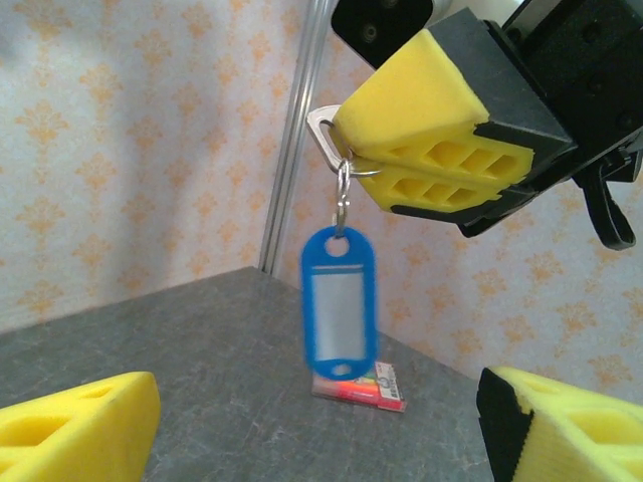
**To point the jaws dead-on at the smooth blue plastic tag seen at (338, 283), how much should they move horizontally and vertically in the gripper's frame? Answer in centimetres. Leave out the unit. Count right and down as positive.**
0.4, -1.2

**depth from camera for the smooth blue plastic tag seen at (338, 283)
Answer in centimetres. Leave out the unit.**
11.3

